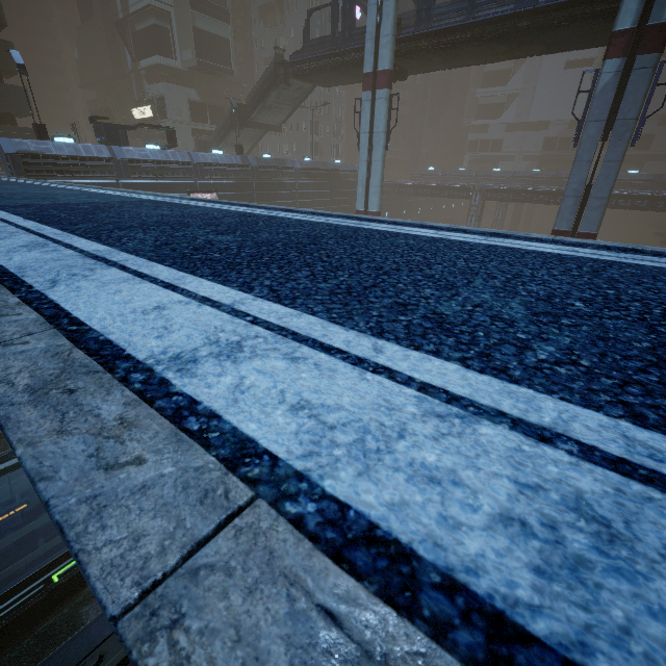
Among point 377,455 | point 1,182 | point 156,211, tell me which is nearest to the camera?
point 377,455

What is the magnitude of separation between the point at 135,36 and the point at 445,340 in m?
60.1

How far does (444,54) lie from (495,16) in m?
4.00

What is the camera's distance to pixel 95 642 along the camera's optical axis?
10.7 metres

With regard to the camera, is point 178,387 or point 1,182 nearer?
point 178,387

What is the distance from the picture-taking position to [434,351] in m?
1.33

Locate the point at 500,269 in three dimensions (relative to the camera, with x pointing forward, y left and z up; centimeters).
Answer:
(258, -129, 50)

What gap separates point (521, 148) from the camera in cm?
7275

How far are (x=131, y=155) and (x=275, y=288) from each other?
29026mm

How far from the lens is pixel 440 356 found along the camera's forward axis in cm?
129

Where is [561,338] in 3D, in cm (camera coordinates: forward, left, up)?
(146, -100, -3)

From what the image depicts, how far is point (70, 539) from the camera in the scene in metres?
0.60

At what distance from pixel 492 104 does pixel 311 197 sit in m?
62.6

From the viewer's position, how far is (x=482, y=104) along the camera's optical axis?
7519 cm

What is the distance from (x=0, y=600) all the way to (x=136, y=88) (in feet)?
182

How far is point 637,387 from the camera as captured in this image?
1.13 meters

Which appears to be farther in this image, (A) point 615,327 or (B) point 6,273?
(B) point 6,273

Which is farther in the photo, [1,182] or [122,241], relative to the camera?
[1,182]

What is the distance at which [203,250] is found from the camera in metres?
2.88

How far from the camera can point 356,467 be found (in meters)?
0.82

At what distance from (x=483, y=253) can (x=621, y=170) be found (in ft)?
288

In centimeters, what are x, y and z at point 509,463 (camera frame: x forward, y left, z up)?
(81, -43, -32)

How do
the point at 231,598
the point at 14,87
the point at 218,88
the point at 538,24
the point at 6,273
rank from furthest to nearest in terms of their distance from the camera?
the point at 218,88, the point at 14,87, the point at 538,24, the point at 6,273, the point at 231,598
